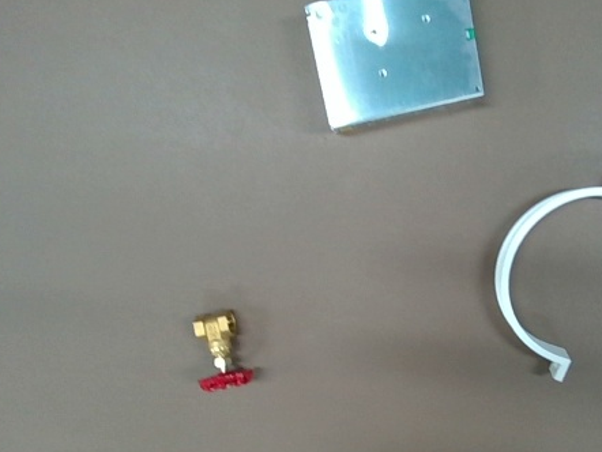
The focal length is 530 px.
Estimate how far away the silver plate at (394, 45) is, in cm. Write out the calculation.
Real size: about 12.9 cm
Edges: (317, 68), (474, 31)
Size in pixels = sqrt((474 - 317)^2 + (68 - 31)^2) = 161 px
Distance from the camera = focal length * real size / size in pixels = 530 * 12.9 / 161 = 42.5 cm
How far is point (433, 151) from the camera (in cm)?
48.1
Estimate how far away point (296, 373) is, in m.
0.534
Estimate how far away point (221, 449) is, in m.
0.556
